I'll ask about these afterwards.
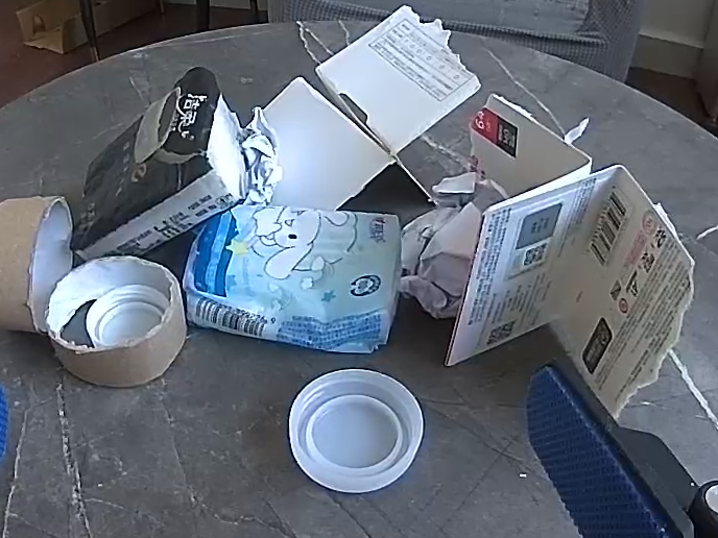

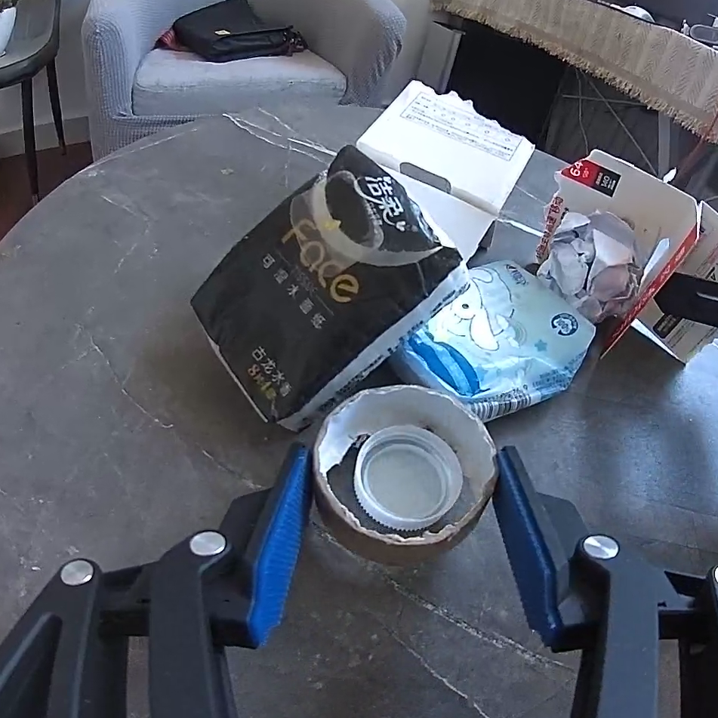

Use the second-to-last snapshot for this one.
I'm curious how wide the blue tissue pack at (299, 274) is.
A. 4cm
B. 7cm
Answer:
B
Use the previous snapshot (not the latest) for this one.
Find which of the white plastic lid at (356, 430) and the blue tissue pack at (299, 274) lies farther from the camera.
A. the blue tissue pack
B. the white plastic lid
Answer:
A
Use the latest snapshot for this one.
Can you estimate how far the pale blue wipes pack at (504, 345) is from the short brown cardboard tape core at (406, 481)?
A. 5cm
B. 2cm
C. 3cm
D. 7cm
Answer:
D
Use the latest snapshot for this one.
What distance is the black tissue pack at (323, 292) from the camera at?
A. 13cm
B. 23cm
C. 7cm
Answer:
A
